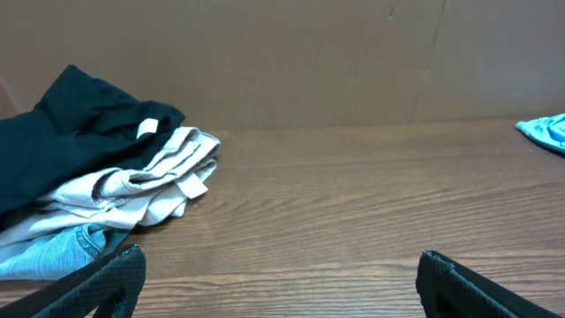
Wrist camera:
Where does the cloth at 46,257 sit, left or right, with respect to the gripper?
Left, judging by the image.

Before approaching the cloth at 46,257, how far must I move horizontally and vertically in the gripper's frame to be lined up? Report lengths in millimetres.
The in-plane displacement from the gripper axis to the cloth at 46,257 amounts to 226 millimetres left and 131 millimetres down.

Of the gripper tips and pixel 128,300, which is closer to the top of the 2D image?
The gripper tips are closer to the top edge than pixel 128,300.

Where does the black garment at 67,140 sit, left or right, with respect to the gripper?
Left, judging by the image.

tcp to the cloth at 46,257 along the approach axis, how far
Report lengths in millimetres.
It's 131 millimetres.

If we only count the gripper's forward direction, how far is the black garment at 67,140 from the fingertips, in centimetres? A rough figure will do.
The black garment at 67,140: 24 centimetres.

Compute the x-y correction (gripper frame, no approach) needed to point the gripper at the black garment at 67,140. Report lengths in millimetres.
It's 253 millimetres left and 54 millimetres down in the gripper's frame.

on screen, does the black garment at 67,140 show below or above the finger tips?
In the picture, the black garment at 67,140 is above the finger tips.

